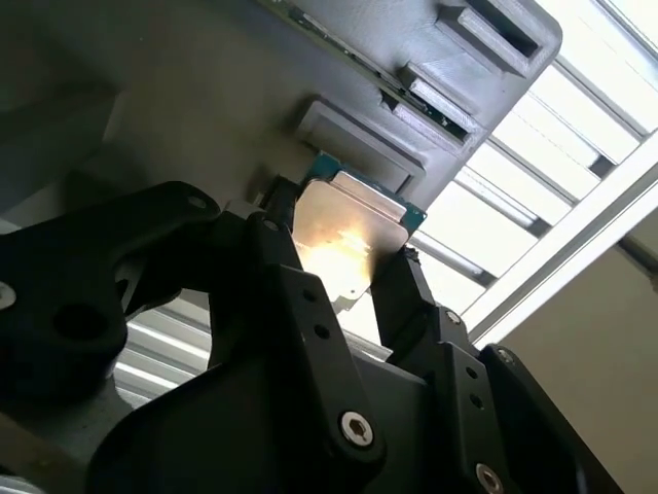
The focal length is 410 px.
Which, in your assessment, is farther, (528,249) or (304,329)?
(528,249)

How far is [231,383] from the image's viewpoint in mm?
69

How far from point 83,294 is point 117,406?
0.019m

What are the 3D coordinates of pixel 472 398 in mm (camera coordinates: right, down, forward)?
(30, 32, 85)

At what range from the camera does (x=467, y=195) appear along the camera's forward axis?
0.203 m

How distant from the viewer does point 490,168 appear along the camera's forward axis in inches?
7.72

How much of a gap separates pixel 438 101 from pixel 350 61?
1.50 inches

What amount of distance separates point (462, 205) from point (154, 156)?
0.150 m

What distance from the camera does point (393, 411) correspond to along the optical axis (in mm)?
78

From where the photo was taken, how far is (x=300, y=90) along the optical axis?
0.169m

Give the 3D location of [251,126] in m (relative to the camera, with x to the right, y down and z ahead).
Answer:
(-0.033, -0.052, 0.176)

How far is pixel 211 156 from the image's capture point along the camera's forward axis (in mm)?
183

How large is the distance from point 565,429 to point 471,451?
0.118 ft

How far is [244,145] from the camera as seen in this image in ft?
0.593

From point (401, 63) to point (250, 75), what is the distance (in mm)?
61

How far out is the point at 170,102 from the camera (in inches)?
6.72

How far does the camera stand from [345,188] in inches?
5.27

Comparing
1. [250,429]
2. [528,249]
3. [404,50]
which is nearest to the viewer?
[250,429]

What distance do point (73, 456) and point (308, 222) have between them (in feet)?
0.317

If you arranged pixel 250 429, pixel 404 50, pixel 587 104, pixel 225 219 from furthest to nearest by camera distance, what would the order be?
pixel 587 104, pixel 404 50, pixel 225 219, pixel 250 429

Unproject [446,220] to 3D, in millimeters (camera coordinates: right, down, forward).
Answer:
(61, -13, 211)

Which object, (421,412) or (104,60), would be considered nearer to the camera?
(421,412)
